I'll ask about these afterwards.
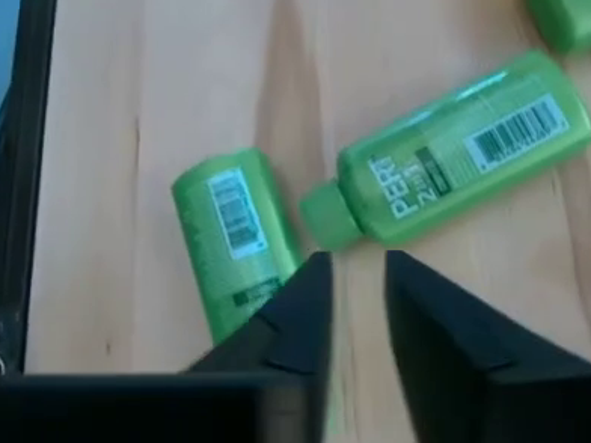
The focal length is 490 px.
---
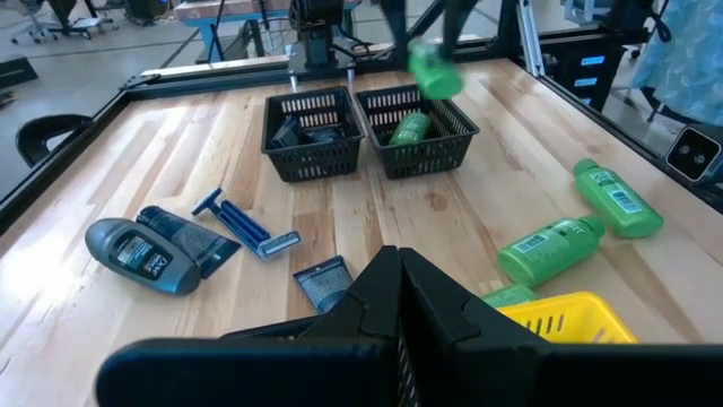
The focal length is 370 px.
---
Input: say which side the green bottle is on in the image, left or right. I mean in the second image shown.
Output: right
